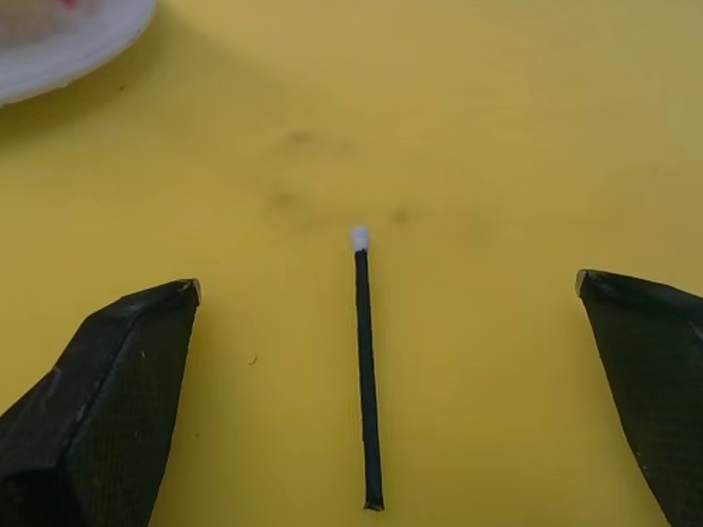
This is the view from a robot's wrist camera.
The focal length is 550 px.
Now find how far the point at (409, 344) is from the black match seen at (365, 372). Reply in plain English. Straight line: 1.4 cm.
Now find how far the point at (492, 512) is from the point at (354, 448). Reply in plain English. Straight line: 2.5 cm.
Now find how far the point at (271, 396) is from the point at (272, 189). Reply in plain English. Straight line: 5.6 cm.
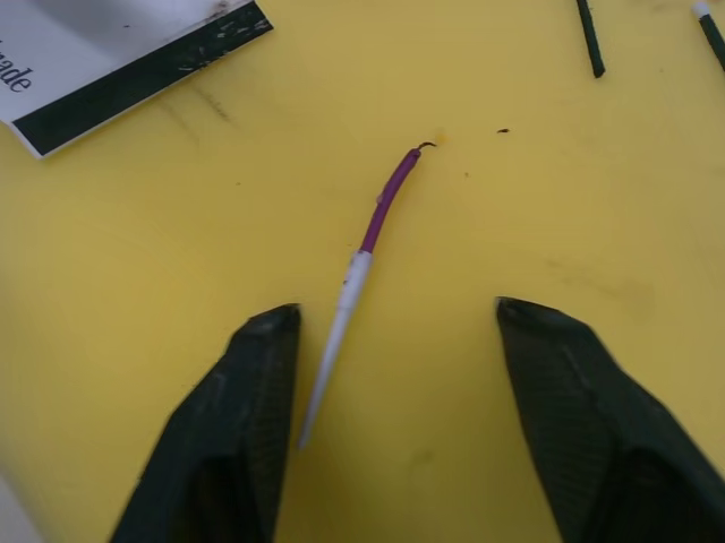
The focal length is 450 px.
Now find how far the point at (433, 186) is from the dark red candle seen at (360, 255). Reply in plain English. Straight line: 3.1 cm.
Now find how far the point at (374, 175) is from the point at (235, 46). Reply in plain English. Straight line: 6.9 cm.
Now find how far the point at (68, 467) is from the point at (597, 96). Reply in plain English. Straight line: 17.9 cm.
